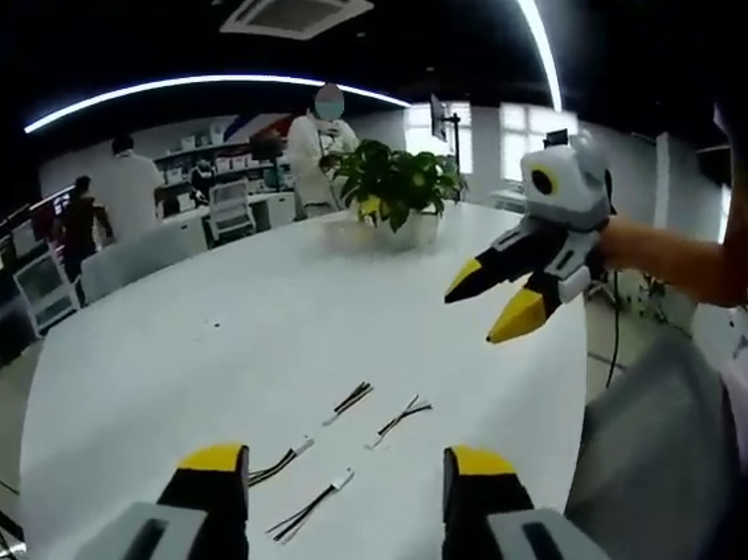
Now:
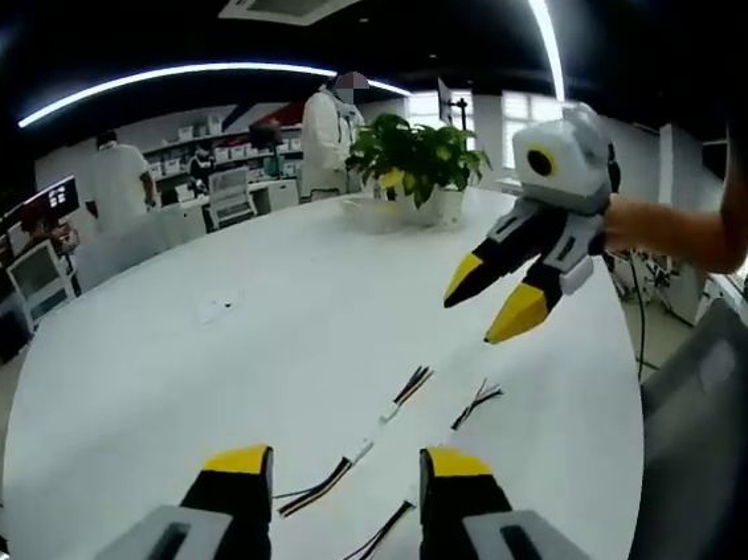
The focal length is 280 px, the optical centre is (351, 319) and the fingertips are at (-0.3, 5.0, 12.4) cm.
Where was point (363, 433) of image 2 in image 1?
[308, 433]
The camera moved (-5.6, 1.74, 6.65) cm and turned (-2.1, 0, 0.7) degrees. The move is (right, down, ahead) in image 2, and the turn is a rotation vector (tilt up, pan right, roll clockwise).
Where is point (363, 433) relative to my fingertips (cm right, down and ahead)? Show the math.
In image 1: (308, 433)
Lens distortion: too large to triangulate
Estimated depth: about 22.6 cm
Right of the camera: about 1.1 cm
Down from the camera: about 9.8 cm
Offset = (right, down, depth) - fingertips = (1.1, 9.8, 22.6) - (-0.3, 5.0, 12.4) = (1.4, 4.8, 10.2) cm
Between the fingers? no
